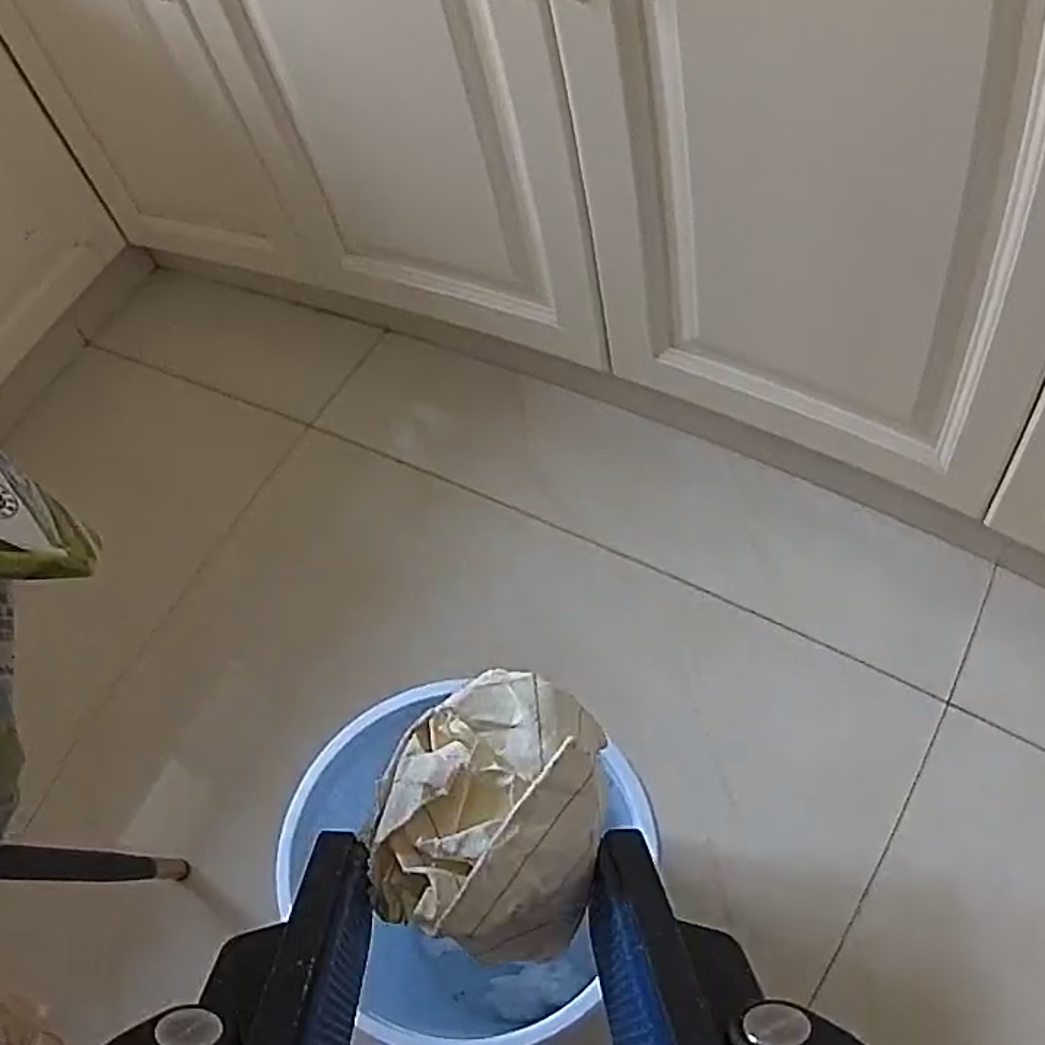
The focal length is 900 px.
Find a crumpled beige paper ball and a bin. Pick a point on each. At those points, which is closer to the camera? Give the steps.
Crumpled beige paper ball: at (491, 820), depth ≈ 11.3 cm
Bin: at (330, 762), depth ≈ 60.0 cm
Compare the depths: 11.3 < 60.0
Closer: crumpled beige paper ball
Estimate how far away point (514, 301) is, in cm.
91.1
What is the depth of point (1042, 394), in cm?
58.7
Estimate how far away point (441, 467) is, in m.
1.025
